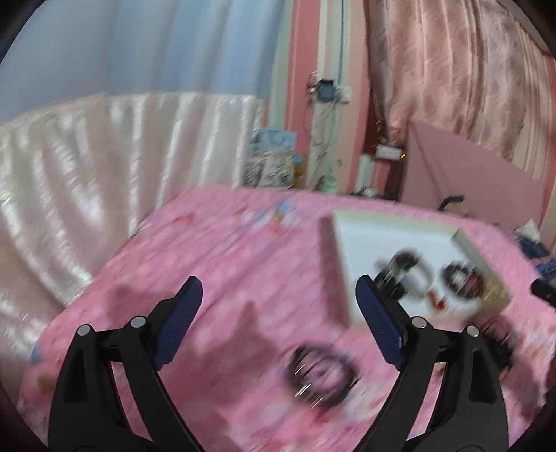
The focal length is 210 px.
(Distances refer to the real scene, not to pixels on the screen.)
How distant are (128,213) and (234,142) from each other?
367 millimetres

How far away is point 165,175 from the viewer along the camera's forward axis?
16.71 inches

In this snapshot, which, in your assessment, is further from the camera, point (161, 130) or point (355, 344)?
point (161, 130)

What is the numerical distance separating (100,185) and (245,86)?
47.7cm

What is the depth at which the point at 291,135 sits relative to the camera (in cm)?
106.4

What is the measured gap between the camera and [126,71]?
18.7 cm

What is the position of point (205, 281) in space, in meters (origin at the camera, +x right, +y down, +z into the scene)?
(-0.089, 0.074, 0.248)

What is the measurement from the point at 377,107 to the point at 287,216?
93.3cm

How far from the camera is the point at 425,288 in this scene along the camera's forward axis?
253 millimetres

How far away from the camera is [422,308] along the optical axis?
0.747 ft

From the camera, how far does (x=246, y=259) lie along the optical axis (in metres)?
0.294

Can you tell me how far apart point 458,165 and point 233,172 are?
1267mm

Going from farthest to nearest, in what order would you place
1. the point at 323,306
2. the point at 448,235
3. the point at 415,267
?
the point at 448,235 > the point at 415,267 > the point at 323,306

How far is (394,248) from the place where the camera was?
13.73 inches

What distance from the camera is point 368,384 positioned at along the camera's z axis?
5.89 inches

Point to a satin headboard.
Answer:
(87, 181)

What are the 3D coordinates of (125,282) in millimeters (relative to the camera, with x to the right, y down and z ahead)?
(-198, 80, 221)

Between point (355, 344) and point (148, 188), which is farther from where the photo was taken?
point (148, 188)

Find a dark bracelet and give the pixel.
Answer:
[321, 377]
